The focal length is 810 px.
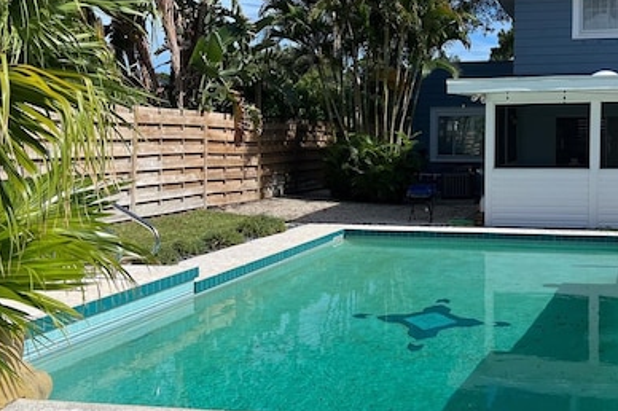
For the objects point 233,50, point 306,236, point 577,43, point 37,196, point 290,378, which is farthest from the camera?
point 233,50

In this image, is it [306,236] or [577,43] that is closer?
[306,236]

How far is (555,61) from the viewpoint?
15.9 m

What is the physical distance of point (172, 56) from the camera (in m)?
18.1

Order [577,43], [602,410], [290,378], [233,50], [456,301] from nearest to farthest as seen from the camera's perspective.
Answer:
[602,410], [290,378], [456,301], [577,43], [233,50]

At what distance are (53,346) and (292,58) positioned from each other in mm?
13786

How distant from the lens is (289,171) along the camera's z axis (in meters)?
20.8

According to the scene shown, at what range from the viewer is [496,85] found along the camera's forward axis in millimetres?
13966

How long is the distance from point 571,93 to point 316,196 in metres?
8.26

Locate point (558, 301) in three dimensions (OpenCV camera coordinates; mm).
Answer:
(2904, 1124, 9331)

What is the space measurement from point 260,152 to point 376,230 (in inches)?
221

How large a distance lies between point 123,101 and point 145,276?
472 centimetres

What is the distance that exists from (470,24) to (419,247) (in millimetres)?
10633

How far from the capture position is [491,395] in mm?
6082

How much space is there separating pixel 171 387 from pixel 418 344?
2376 millimetres

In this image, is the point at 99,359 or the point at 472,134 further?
the point at 472,134

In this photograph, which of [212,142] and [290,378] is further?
[212,142]

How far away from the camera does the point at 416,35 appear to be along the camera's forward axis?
1894 centimetres

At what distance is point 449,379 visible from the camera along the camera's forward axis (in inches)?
257

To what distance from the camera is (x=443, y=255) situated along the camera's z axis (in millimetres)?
12622

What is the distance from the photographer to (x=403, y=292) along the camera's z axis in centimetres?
1002

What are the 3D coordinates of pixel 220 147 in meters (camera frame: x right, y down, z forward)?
(-1.83, -1.21, 17.08)

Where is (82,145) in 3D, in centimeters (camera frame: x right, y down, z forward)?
(-93, -25, 340)
